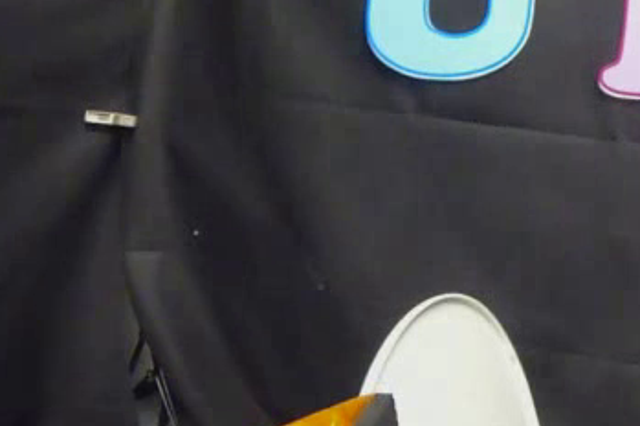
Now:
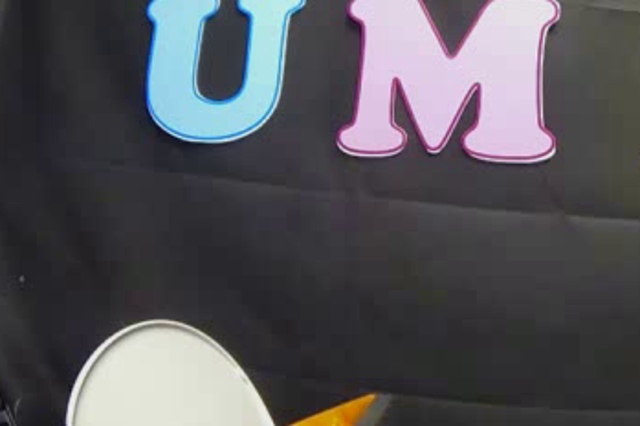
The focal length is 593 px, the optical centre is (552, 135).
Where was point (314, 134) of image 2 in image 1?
[568, 74]
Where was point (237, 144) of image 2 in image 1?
[478, 81]
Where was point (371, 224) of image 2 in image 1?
[632, 175]
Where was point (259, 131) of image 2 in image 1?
[506, 67]
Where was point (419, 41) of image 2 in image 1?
out of view
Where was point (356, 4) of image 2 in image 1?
out of view
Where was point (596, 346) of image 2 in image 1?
out of view
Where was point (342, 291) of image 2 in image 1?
[594, 250]
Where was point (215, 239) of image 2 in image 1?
[444, 191]
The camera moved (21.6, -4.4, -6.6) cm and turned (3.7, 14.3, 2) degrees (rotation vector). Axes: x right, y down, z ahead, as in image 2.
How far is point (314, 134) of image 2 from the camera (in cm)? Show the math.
In image 1: (568, 74)
Lens distortion: too large to triangulate
Depth by eye ~ 96.1 cm
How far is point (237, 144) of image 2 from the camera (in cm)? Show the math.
In image 1: (478, 81)
Lens distortion: too large to triangulate
Depth by eye ~ 94.8 cm
